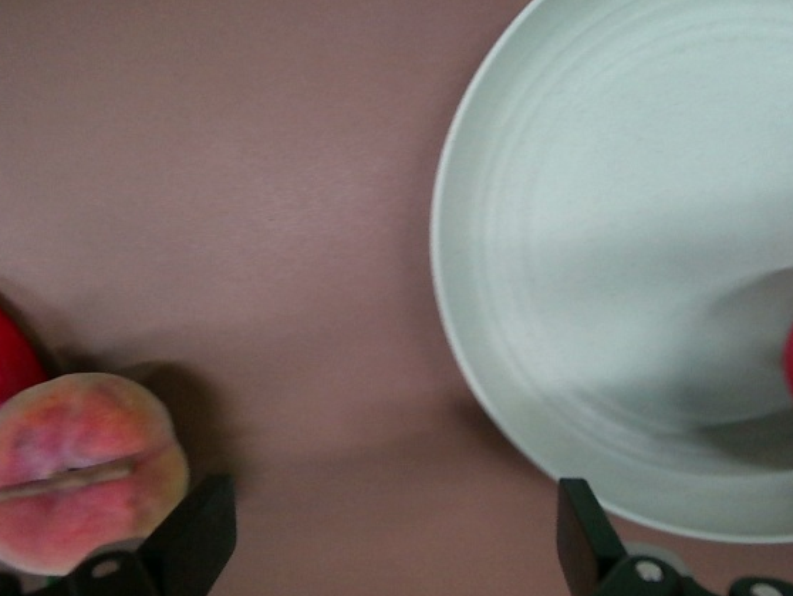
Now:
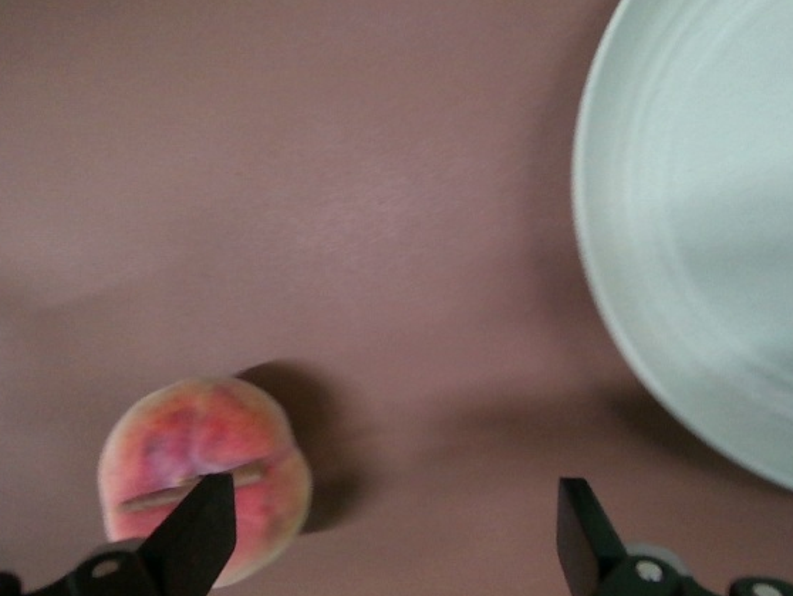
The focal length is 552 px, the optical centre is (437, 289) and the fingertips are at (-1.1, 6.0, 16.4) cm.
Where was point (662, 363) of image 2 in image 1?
[505, 391]
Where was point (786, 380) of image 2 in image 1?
[613, 411]
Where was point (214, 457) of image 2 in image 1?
[85, 452]
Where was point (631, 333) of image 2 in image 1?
[475, 362]
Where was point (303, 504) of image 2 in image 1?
[174, 497]
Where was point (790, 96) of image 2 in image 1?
[633, 160]
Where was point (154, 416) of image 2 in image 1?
[27, 411]
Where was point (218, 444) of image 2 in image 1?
[90, 440]
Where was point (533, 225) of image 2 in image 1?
[407, 254]
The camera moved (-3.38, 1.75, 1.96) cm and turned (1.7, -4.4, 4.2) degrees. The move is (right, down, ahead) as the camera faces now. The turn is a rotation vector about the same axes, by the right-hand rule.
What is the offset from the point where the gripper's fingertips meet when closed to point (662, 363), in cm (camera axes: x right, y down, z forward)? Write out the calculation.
Same point in image 1: (505, 391)
Lens distortion: small
With the camera's turn undone = (505, 391) rotated by (-1.7, 4.4, -4.2) degrees = (557, 403)
Parallax in x = 557 - 662 = -105 px
Pixels from centre = 557 - 437 = 120 px
Depth = (focal length * move right - pixels from centre * move ahead) / parallax = (552 * (-3.38) - 120 * 1.96) / (-105) = (-1865.76 - 235.2) / (-105) = -2100.96 / (-105) = 20.0 cm
Right of the camera = (x - centre x) * depth / focal length = (662 - 437) * 20.0 / 552 = 8.2 cm
Down from the camera = (y - centre y) * depth / focal length = (363 - 289) * 20.0 / 552 = 2.7 cm
Offset = (right, down, depth) - fingertips = (8.2, 2.7, 20.0) - (-1.1, 6.0, 16.4) = (9.3, -3.3, 3.6) cm
Between the fingers? no
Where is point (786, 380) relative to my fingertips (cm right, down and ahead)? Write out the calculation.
Same point in image 1: (613, 411)
Lens distortion: small
With the camera's turn undone = (613, 411) rotated by (-1.7, 4.4, -4.2) degrees = (672, 417)
Parallax in x = 672 - 786 = -114 px
Pixels from centre = 672 - 437 = 235 px
Depth = (focal length * move right - pixels from centre * move ahead) / parallax = (552 * (-3.38) - 235 * 1.96) / (-114) = (-1865.76 - 460.6) / (-114) = -2326.36 / (-114) = 20.4 cm
Right of the camera ≈ 13.1 cm
Down from the camera ≈ 3.4 cm
Offset = (right, down, depth) - fingertips = (13.1, 3.4, 20.4) - (-1.1, 6.0, 16.4) = (14.2, -2.6, 4.0) cm
Between the fingers? no
